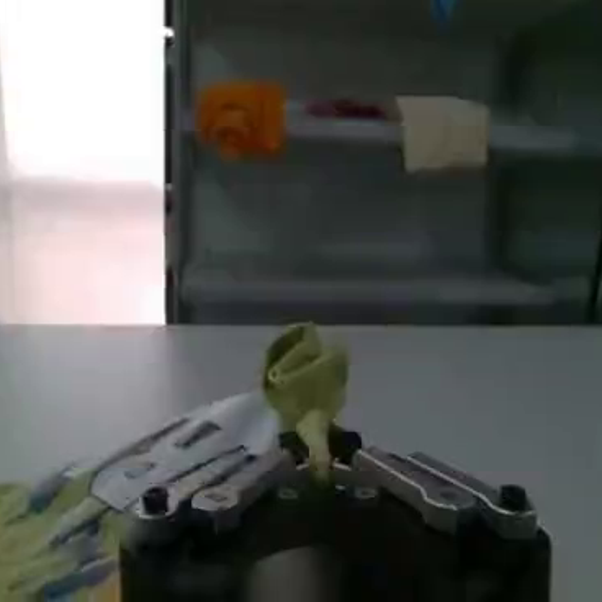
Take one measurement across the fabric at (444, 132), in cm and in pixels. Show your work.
Actual span ≈ 15.0 cm
Edge pixels: (444, 97), (444, 167)
Span in the image = 167 - 97 = 70 px
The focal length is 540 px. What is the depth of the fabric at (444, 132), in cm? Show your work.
Depth = focal length * actual span / span in the image = 540 * 15.0 / 70 = 115.7 cm
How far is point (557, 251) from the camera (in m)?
1.464
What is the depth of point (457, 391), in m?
0.493
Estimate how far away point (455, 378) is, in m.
0.525
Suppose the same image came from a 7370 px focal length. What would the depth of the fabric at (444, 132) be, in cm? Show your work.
Depth = focal length * actual span / span in the image = 7370 * 15.0 / 70 = 1579.3 cm
